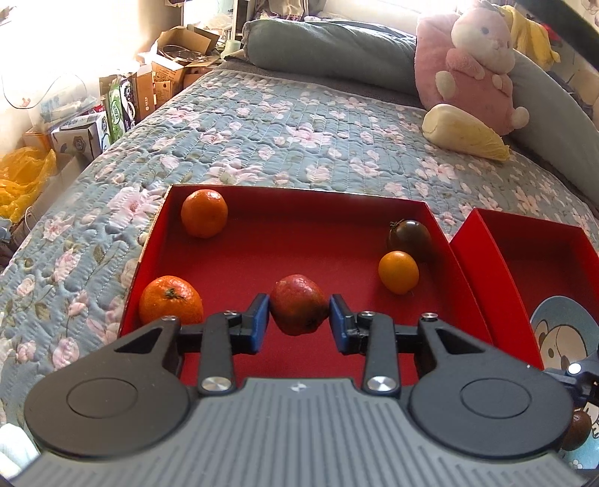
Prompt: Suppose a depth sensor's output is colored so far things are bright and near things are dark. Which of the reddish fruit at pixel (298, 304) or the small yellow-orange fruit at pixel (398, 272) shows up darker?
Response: the reddish fruit

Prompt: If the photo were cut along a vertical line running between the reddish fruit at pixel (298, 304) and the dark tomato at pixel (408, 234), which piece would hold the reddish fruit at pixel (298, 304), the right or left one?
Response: left

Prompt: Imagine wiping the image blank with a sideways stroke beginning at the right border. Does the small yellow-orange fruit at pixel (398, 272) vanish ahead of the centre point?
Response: yes

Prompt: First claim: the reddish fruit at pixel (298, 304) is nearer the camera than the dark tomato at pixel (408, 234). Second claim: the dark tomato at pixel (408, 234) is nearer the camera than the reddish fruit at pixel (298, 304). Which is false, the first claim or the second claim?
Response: the second claim

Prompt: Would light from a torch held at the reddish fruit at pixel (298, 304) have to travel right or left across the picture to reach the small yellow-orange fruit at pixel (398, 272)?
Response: right

